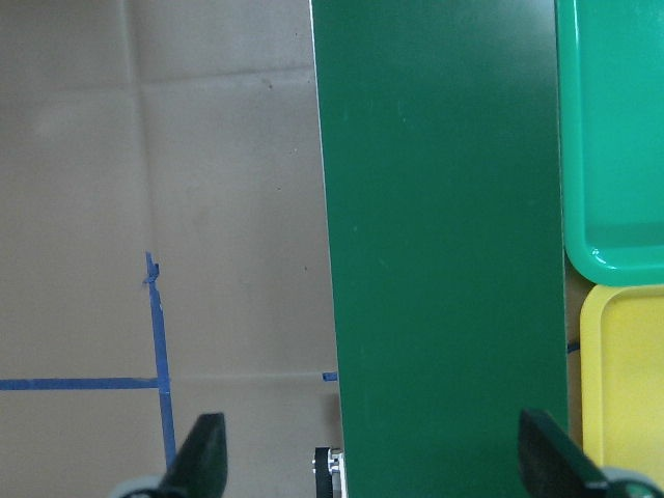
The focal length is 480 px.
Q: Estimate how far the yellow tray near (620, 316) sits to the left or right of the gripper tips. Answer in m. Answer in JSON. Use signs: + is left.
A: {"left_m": -0.209}
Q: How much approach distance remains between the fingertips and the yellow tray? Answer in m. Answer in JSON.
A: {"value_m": 0.209}
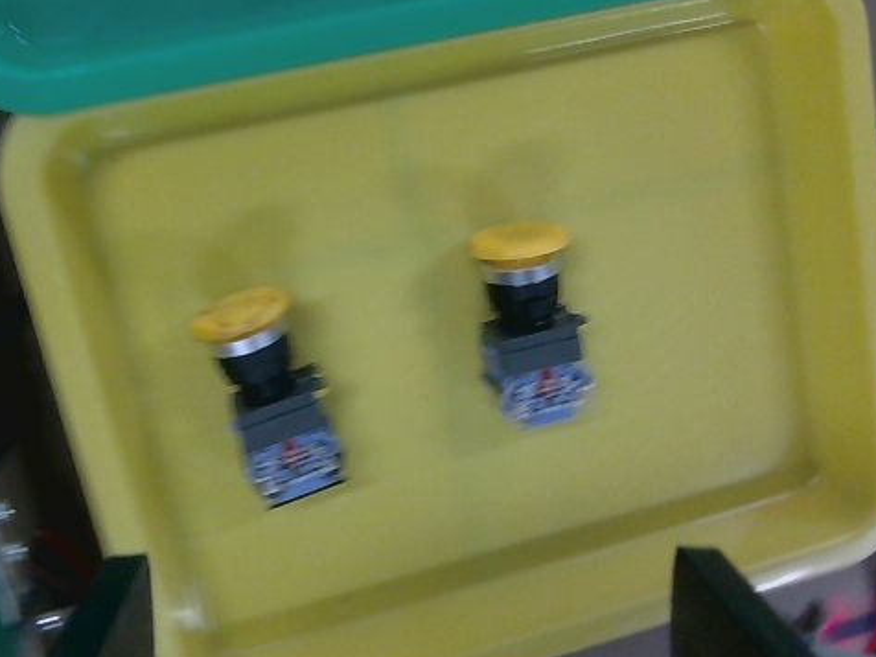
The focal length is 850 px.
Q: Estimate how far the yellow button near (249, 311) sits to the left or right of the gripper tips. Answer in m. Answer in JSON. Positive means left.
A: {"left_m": 0.046}
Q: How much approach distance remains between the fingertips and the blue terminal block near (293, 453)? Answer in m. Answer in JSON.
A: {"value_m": 0.150}
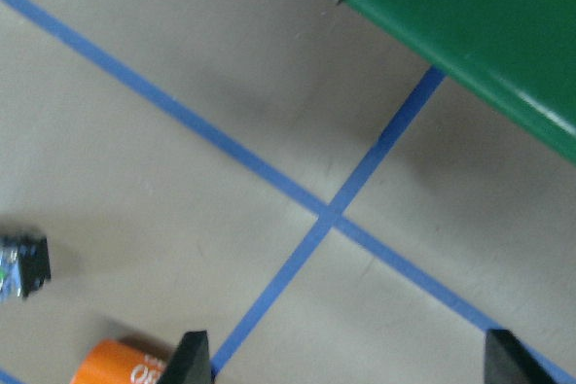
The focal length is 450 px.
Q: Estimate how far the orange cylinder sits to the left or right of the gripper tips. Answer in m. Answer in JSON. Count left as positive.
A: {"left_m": 0.133}
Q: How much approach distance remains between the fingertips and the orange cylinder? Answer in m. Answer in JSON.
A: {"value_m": 0.106}
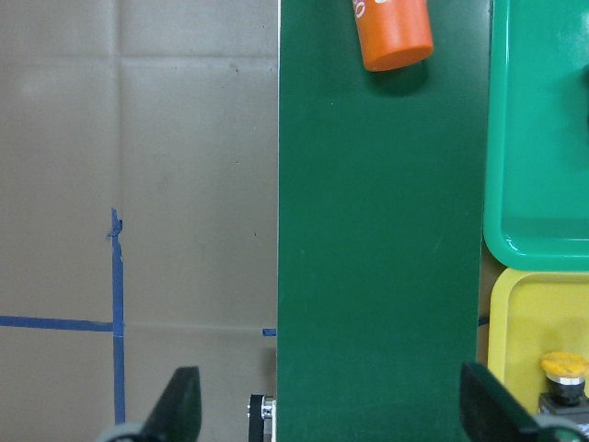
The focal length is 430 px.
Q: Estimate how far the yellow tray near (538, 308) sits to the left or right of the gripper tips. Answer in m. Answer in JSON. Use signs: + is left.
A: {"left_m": -0.203}
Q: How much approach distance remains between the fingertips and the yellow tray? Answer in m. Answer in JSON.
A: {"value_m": 0.214}
